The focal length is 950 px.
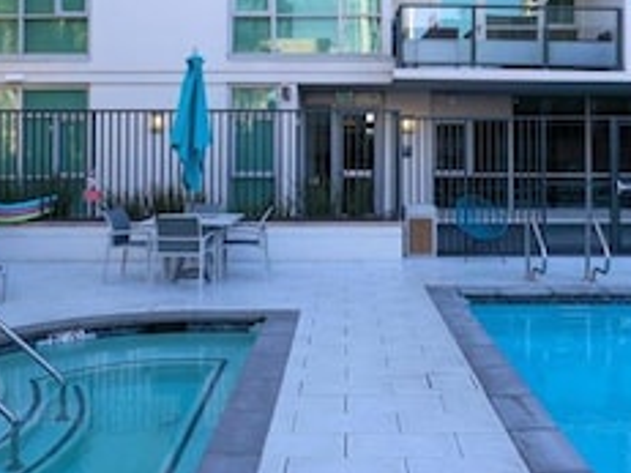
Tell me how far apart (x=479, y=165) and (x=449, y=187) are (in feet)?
2.51

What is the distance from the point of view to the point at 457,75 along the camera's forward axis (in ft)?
50.1

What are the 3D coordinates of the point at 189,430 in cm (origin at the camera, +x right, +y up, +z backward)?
(-76, -117, -606)

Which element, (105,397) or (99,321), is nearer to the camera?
(105,397)

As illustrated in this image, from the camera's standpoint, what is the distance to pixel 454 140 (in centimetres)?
1770

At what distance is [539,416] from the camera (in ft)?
18.3

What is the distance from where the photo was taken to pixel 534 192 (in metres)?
17.0

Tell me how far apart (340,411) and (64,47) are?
12.6 meters

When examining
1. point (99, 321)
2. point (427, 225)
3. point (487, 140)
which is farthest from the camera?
point (487, 140)

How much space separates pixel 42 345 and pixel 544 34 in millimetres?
10299

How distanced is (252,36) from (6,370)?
10103 mm

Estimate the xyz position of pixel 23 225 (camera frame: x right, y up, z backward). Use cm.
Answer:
(-394, 18, -1308)

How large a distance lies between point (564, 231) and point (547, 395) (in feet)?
30.4

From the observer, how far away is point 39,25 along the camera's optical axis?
54.5ft

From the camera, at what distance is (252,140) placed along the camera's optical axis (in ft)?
51.5

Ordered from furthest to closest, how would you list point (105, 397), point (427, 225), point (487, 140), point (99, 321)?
1. point (487, 140)
2. point (427, 225)
3. point (99, 321)
4. point (105, 397)

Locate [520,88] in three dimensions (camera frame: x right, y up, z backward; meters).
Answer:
(3.69, 2.65, -16.62)

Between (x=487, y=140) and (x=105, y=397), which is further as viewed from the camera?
(x=487, y=140)

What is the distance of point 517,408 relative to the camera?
5.74 metres

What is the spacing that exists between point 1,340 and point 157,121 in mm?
7700

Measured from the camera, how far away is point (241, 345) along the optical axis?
327 inches

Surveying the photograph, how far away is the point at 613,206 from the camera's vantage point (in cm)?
1333
